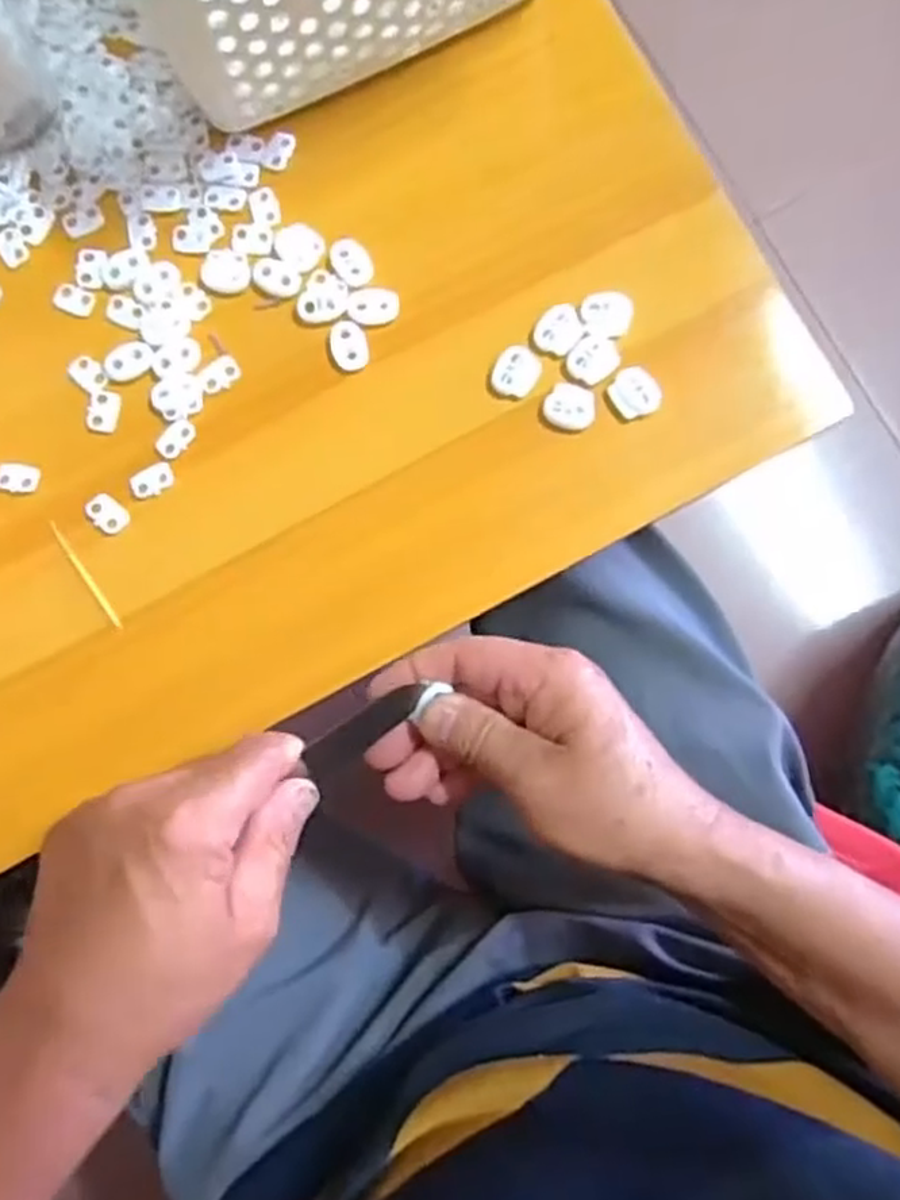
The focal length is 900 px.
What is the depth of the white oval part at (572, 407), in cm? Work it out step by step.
Endpoints: (541, 407), (596, 407)
Physical size ≈ 2.5 cm
Size in pixels = 596 − 541 = 55 px
Depth = focal length × physical size / size in pixels = 900 × 2.5 / 55 = 40.9 cm
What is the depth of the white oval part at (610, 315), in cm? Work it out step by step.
Endpoints: (579, 312), (634, 312)
Physical size ≈ 2.5 cm
Size in pixels = 634 − 579 = 55 px
Depth = focal length × physical size / size in pixels = 900 × 2.5 / 55 = 40.9 cm
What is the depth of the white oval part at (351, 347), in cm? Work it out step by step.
Endpoints: (349, 320), (349, 374)
Physical size ≈ 2.5 cm
Size in pixels = 374 − 320 = 54 px
Depth = focal length × physical size / size in pixels = 900 × 2.5 / 54 = 41.7 cm
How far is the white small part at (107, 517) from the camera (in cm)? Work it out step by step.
Endpoints: (90, 499), (123, 530)
Physical size ≈ 2.0 cm
Size in pixels = √((123 − 90)² + (530 − 499)²) = 45 px
Depth = focal length × physical size / size in pixels = 900 × 2.0 / 45 = 40.0 cm
